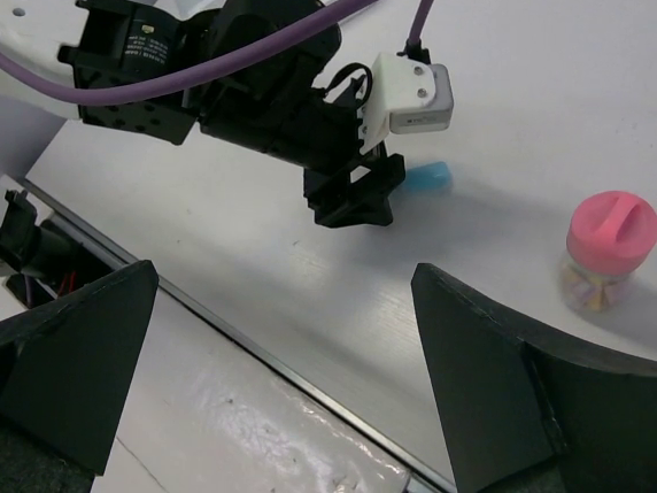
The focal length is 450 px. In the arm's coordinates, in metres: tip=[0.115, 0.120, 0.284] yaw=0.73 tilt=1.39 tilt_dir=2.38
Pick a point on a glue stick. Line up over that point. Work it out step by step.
Glue stick: pixel (608, 249)
Going straight down, the gripper lands at: (437, 384)
Gap right in the picture ≈ 0.120 m
Gap up in the picture ≈ 0.044 m
Picture right, in the arm's axes = (cos(yaw), sin(yaw)) = (cos(0.73), sin(0.73)) = (0.745, 0.667)
Picture up, in the arm's axes = (-sin(yaw), cos(yaw)) = (-0.667, 0.745)
Move = gap right · picture right + gap up · picture up = 0.120 · (0.745, 0.667) + 0.044 · (-0.667, 0.745) = (0.060, 0.113) m
Target = tip + move = (0.115, 0.120) + (0.060, 0.113) = (0.175, 0.233) m
Length of the move = √(0.060² + 0.113²) = 0.128 m
Lined up to begin with (within 0.02 m)? 0.128 ≥ 0.02, so no
